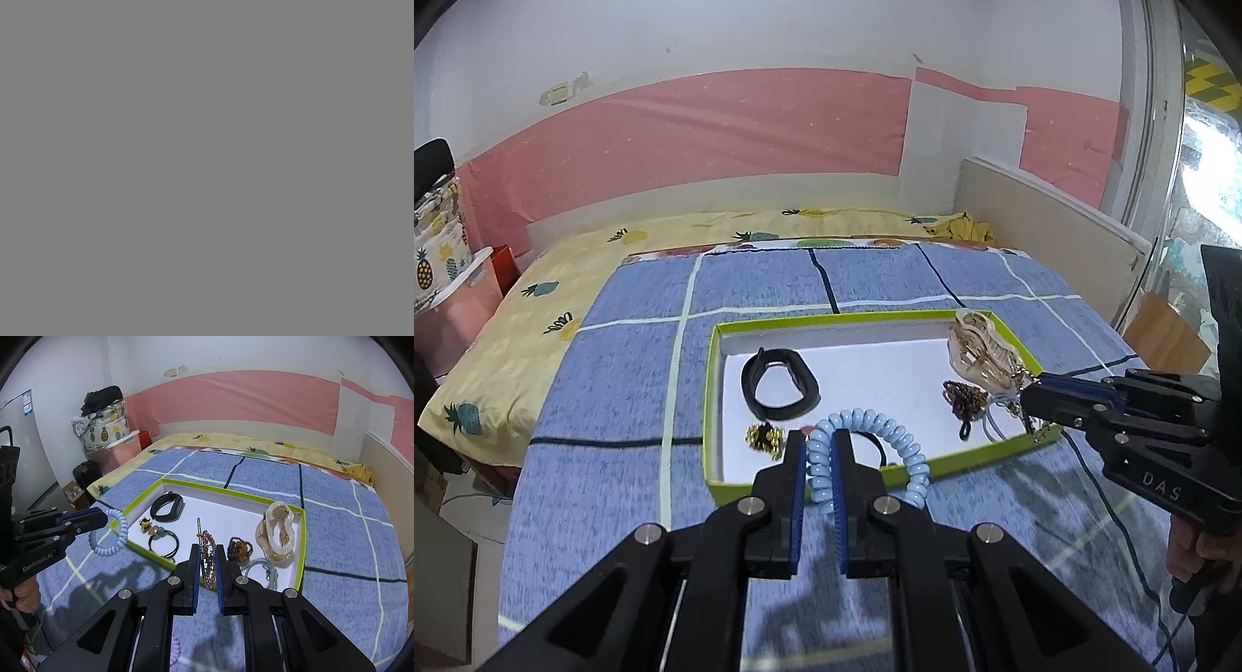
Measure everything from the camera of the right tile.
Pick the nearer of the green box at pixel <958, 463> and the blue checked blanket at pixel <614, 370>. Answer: the green box
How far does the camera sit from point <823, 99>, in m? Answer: roughly 1.074 m
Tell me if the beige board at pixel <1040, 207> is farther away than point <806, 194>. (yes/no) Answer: no
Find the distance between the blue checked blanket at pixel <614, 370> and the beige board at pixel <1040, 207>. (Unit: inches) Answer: roughly 48.9 in
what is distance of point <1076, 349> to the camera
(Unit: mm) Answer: roughly 346 mm
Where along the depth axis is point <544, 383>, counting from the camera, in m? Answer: roughly 0.533 m
